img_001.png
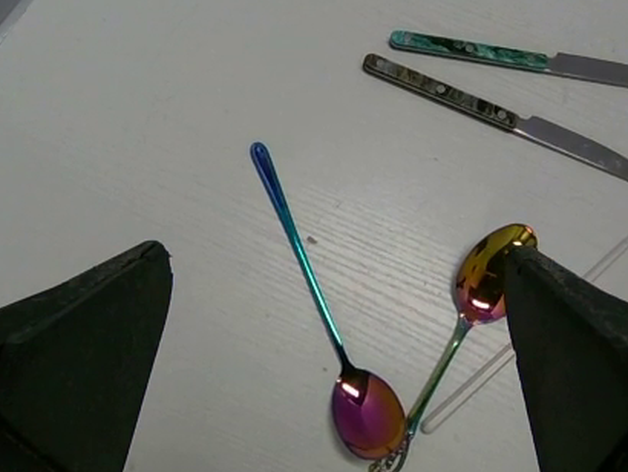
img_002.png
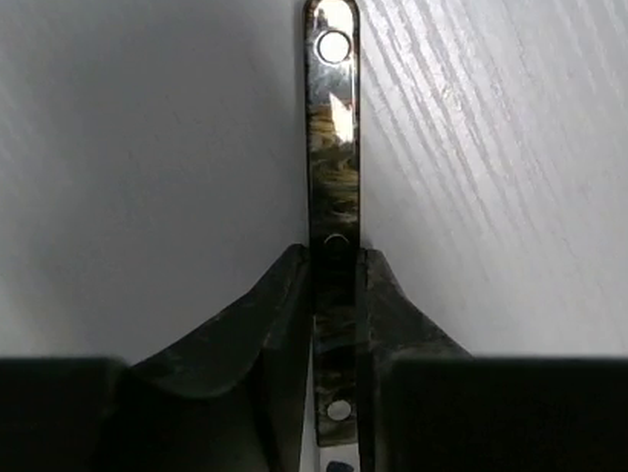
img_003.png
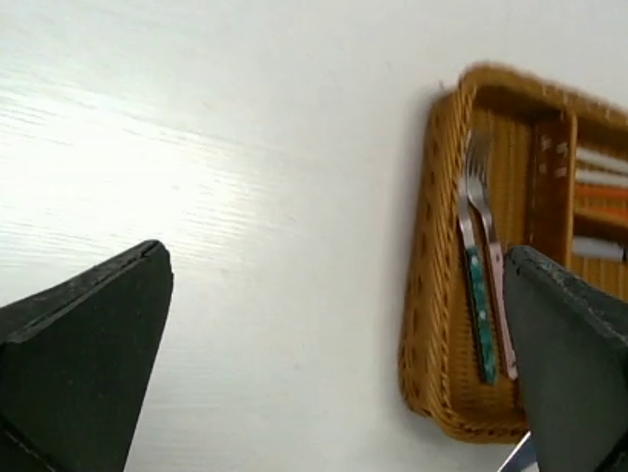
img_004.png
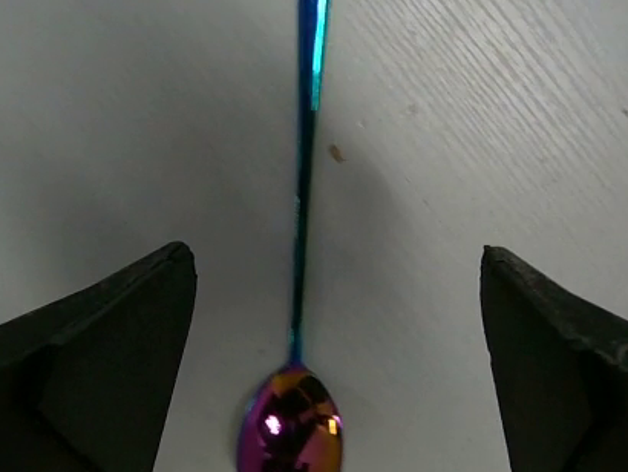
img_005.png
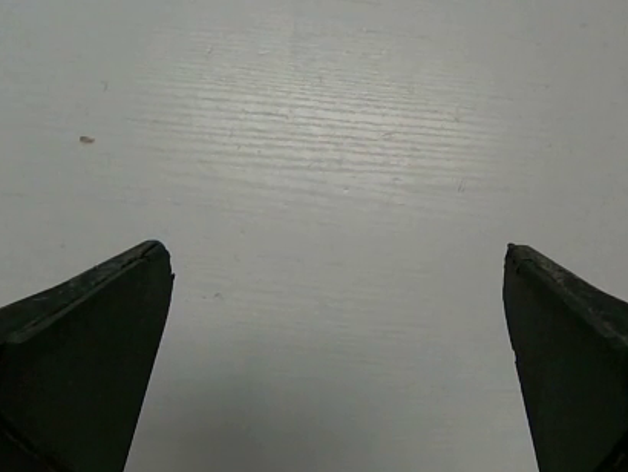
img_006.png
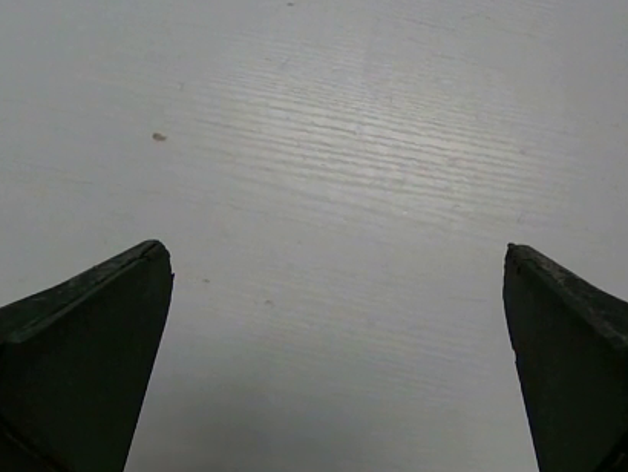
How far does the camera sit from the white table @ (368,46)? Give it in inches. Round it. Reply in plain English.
The z-distance from the camera to the white table @ (368,46) is 13 in.
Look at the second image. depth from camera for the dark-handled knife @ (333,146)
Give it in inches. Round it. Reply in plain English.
The dark-handled knife @ (333,146) sits 5 in from the camera.
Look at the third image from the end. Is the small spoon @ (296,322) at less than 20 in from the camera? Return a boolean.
True
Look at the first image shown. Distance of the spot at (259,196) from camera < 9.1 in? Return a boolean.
False
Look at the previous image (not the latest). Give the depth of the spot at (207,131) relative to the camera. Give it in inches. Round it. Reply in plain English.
The spot at (207,131) sits 12 in from the camera.
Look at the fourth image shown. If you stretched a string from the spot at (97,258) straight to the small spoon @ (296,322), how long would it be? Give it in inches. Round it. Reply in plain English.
The segment joining the spot at (97,258) and the small spoon @ (296,322) has a length of 3 in.
